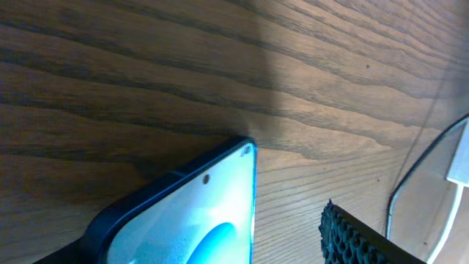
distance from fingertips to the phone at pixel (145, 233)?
Looks like 35 mm.
